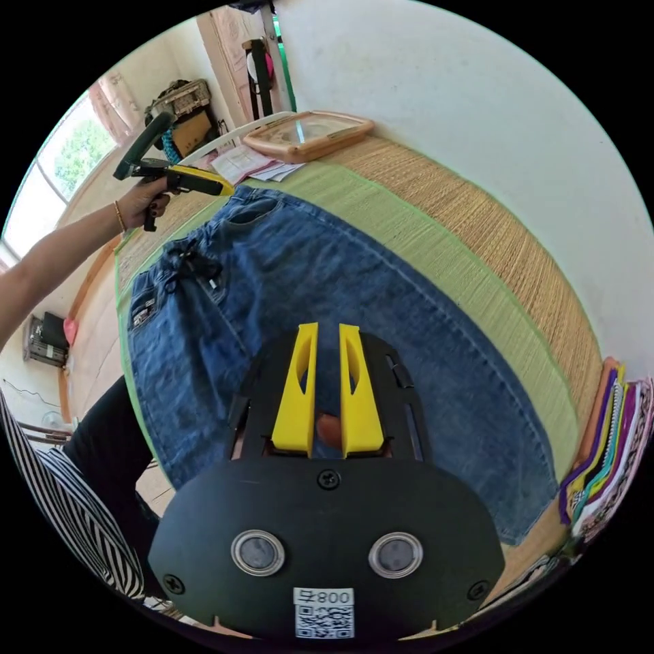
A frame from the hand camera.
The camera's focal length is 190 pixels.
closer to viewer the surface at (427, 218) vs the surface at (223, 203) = The surface at (427, 218)
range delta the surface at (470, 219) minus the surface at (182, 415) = 8.0 cm
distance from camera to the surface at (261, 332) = 29.5 cm
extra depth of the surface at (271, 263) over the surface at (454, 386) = 7.8 cm
